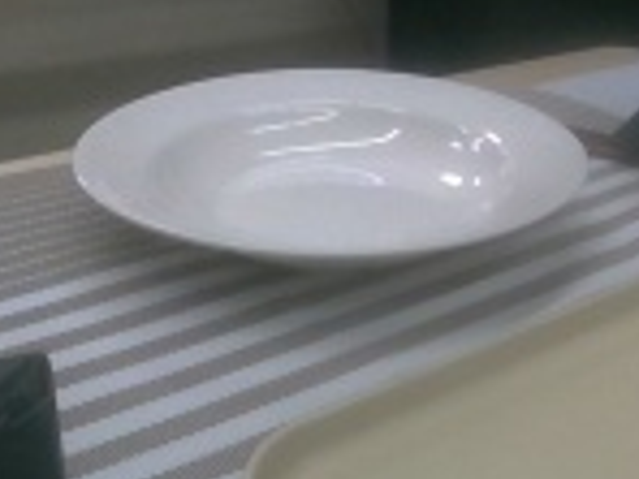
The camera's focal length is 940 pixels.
distance camera the plate located at (330,161)
Use a full sentence.
The plate located at (330,161) lies at roughly 46.0 cm from the camera.

Quick one: depth of point (170,407)? Use a full sentence.
From the look of it, point (170,407) is 29.5 cm from the camera.

Does point (131,459) or point (580,243) sit farther from the camera? Use a full sentence.
Looking at point (131,459) and point (580,243), the one further back is point (580,243).

Quick check: how far is the plate located at (330,161) from point (619,368)? Use a full sentence.
The straight-line distance between the plate located at (330,161) and point (619,368) is 20.0 cm.

